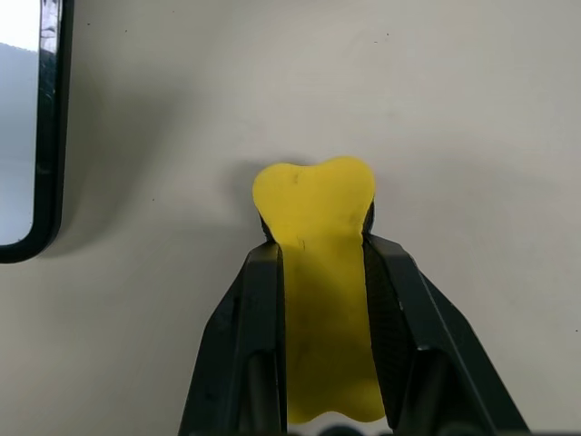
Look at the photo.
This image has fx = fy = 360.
(1) From the camera, how far is the spot at (314,264) (centimetres)?
Solution: 9.2 cm
(2) From the camera, how far is the spot at (166,201) (centimetres)?
Solution: 10.3 cm
(3) From the camera, how far is the spot at (292,306) (centimetres)?
Solution: 8.9 cm
(4) From the camera, how far is the yellow eraser at (319,236) (centimetres)?
Solution: 9.4 cm
(5) From the camera, how far is the spot at (92,231) (centimetres)?
Solution: 9.9 cm
(6) From the camera, how far is the spot at (349,72) (centimetres)?
Solution: 11.0 cm
